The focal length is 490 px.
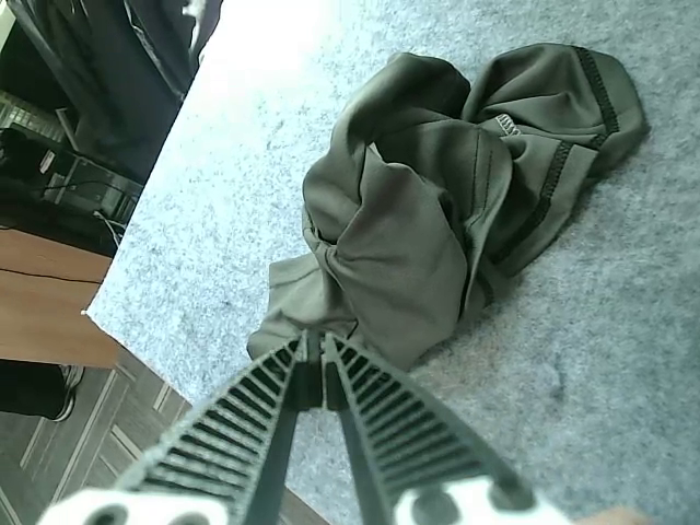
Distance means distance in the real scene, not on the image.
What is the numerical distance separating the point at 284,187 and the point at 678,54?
0.835 feet

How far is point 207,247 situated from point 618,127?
0.30 metres

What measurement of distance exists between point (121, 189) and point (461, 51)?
1.39 metres

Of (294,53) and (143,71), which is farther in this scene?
(143,71)

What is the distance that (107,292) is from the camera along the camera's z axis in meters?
0.46

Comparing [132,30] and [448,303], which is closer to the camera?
[448,303]

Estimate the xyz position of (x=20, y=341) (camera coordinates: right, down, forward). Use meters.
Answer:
(-0.822, 0.197, 1.242)

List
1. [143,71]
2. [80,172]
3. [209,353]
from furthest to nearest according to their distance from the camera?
[80,172] → [143,71] → [209,353]

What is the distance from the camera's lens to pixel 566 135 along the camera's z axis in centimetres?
25.9

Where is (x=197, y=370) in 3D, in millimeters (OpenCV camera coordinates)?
(-114, 81, 376)

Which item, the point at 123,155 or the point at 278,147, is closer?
the point at 278,147

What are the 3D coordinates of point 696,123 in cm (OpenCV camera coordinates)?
(17.1, -6.9, 24.2)

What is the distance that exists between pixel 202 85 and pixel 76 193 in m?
1.22

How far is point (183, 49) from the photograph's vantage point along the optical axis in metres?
0.60

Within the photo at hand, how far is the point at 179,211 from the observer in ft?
1.42

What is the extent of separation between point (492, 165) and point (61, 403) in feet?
5.34

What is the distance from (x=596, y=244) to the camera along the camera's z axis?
0.25 metres

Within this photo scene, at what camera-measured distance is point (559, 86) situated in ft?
0.91

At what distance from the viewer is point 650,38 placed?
263 mm

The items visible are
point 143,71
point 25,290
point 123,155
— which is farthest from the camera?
point 25,290

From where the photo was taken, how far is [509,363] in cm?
26.0

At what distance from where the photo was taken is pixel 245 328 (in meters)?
0.36

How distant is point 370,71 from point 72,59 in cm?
51.0
